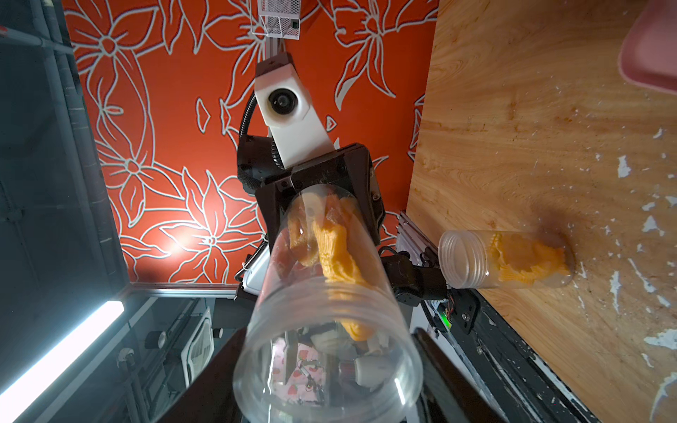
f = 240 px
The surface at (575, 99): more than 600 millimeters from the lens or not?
No
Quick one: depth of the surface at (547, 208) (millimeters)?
Around 299 millimeters
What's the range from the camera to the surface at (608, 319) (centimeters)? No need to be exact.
Around 23 centimeters
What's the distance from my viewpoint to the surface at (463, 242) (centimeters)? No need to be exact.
Around 27 centimeters
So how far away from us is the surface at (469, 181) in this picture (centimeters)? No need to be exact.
Around 45 centimeters
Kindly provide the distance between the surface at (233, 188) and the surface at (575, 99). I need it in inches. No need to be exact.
Around 29 inches
